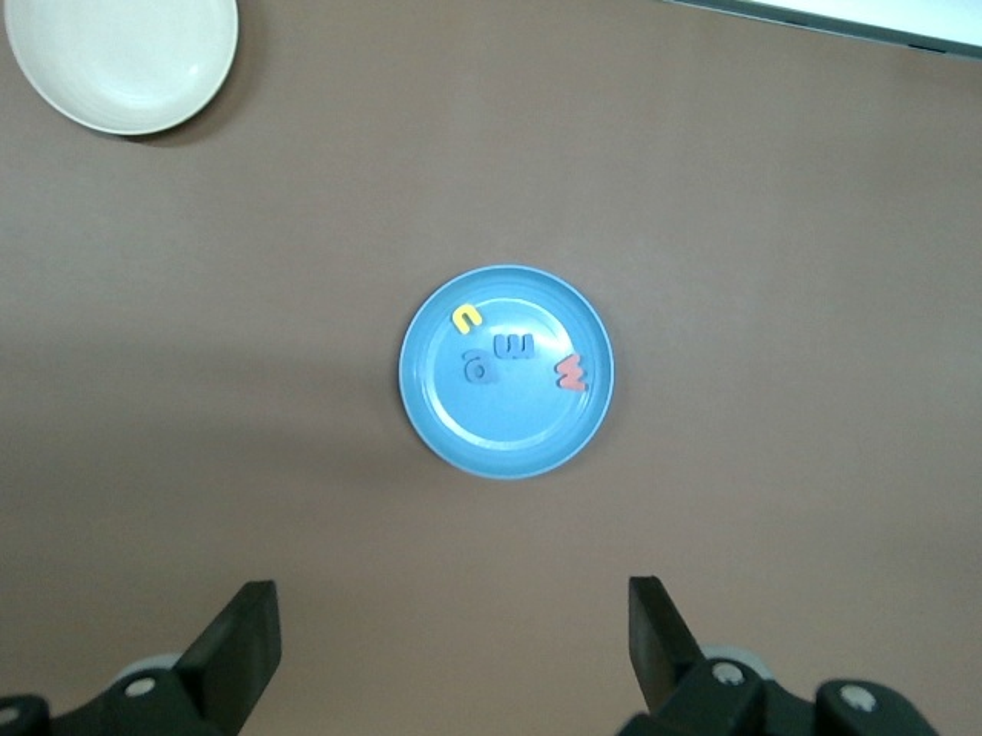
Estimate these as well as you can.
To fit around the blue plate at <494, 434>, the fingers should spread 0.20 metres.
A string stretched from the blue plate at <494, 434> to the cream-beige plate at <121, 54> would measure 0.49 metres.
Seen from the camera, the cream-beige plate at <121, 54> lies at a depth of 0.54 metres.
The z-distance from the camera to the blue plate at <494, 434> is 0.57 metres.
